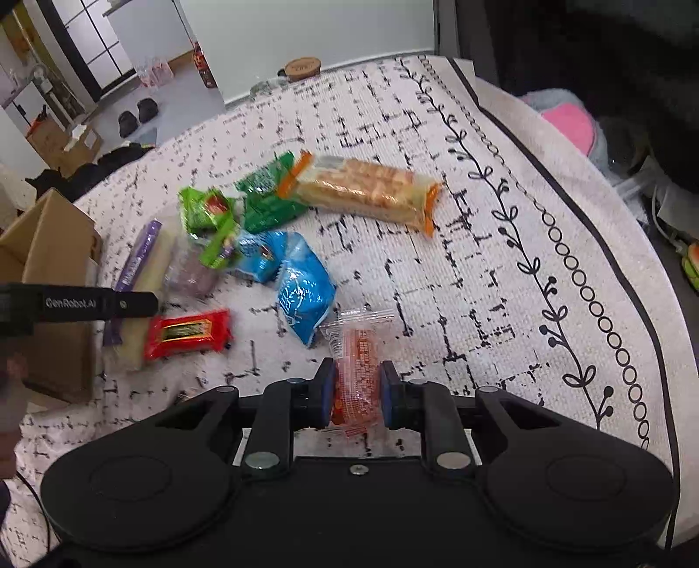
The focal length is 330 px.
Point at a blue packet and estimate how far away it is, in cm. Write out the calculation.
Pixel: (306, 289)
Endpoints: (278, 302), (327, 274)
Size in the image = sqrt((327 - 278)^2 + (302 - 274)^2) = 56 px
True size: about 3.3 cm
Distance from the camera = focal length * true size / size in the image = 330 * 3.3 / 56 = 19.4 cm
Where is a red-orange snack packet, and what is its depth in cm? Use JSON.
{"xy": [200, 332], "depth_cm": 19.7}
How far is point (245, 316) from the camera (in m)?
0.21
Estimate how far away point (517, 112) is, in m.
0.22
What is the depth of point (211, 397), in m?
0.08
